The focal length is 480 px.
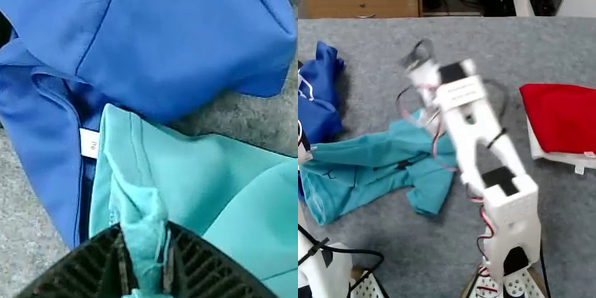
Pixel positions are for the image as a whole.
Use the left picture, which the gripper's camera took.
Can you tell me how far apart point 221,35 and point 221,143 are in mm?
54

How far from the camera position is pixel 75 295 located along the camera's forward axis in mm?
99

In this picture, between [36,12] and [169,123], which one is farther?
[169,123]

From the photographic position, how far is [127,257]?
12.4 cm

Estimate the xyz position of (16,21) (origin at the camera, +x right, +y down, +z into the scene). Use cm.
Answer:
(-6.3, -6.1, 23.2)

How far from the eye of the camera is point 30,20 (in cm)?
22.8

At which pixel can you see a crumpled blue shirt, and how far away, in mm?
[149, 12], 212 mm

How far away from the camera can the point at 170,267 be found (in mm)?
121

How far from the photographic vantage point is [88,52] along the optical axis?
223 millimetres

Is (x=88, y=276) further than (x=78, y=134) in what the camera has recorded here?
No

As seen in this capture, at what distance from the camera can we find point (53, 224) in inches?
10.26

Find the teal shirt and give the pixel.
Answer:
(285, 193)

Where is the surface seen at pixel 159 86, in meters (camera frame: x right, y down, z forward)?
(0.005, -0.029, 0.224)

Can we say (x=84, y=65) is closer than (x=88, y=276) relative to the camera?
No

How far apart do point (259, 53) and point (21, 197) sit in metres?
0.15

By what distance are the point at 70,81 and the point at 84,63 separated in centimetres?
3.6

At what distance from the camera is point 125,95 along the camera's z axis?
0.755 feet

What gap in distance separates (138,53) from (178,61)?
0.02 metres

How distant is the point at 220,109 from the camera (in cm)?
26.5
